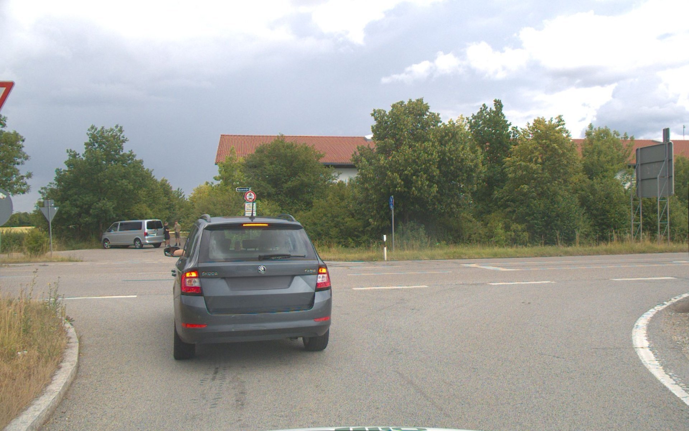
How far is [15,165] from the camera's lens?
3156 cm

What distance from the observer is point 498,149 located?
139 feet

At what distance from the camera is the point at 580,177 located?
124 ft

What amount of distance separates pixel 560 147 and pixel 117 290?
29.0 metres

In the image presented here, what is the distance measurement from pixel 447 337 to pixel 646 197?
32.5 meters

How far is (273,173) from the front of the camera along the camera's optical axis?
37.2 m

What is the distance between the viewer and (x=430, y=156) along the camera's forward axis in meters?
31.0

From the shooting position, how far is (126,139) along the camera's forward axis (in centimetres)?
4698

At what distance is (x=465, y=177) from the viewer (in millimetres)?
32491

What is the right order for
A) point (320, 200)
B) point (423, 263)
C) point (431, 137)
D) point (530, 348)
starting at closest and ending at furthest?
1. point (530, 348)
2. point (423, 263)
3. point (431, 137)
4. point (320, 200)

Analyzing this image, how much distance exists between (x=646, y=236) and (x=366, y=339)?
25128 millimetres

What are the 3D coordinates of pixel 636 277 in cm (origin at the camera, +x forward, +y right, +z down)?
(1329, 656, 144)

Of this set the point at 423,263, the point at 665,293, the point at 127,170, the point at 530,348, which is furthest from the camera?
the point at 127,170

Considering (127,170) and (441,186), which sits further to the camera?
(127,170)

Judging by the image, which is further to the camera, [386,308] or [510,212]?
[510,212]

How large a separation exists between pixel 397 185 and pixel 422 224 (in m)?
3.84

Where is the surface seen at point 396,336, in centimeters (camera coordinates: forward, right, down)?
(729, 59, 149)

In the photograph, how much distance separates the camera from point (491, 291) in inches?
446

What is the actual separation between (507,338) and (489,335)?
257mm

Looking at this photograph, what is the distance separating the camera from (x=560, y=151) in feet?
111

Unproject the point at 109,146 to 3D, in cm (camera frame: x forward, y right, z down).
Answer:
(4480, -1860, -483)

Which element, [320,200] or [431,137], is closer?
[431,137]

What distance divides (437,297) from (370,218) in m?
21.4
